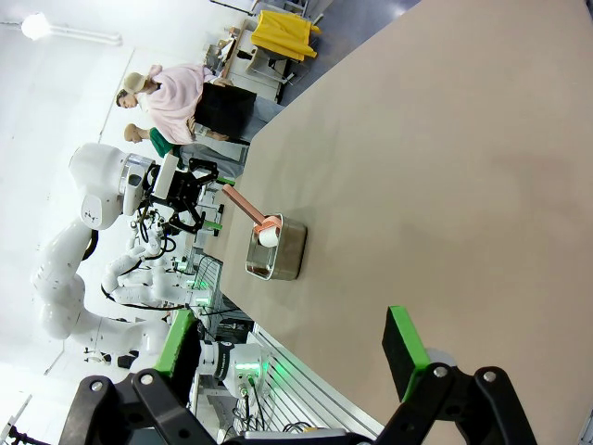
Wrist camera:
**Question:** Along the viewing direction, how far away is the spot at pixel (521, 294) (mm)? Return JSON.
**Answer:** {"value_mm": 231}

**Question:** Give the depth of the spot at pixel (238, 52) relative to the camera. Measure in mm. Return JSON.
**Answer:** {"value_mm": 3680}

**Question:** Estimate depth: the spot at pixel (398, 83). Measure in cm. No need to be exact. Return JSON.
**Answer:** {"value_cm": 46}

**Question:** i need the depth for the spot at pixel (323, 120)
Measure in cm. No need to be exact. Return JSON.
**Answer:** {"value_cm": 67}

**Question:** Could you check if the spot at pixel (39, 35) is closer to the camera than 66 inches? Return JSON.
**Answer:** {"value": false}

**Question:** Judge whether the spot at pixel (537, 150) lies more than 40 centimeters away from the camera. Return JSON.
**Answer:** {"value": false}

